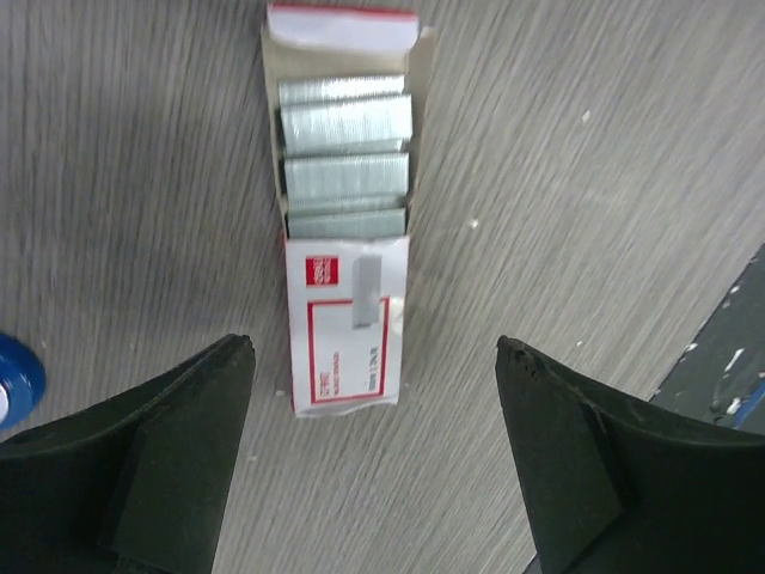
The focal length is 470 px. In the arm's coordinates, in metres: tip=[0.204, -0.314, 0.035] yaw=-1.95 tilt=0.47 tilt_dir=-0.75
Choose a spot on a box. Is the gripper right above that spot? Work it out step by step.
Box: pixel (347, 284)
Spot straight below the gripper: (367, 331)
Offset right in the picture ≈ -0.007 m
Offset up in the picture ≈ 0.018 m
Picture right, in the arm's axes = (cos(yaw), sin(yaw)) = (cos(-1.95), sin(-1.95)) = (-0.370, -0.929)
Picture up, in the arm's axes = (-sin(yaw), cos(yaw)) = (0.929, -0.370)
Move = offset right × picture right + offset up × picture up = -0.007 × (-0.370, -0.929) + 0.018 × (0.929, -0.370) = (0.019, 0.000) m
New position = tip + move = (0.204, -0.314) + (0.019, 0.000) = (0.223, -0.314) m
Length of the move = √(0.019² + 0.000²) = 0.019 m
Lined up (within 0.02 m)? 0.019 < 0.02, so yes
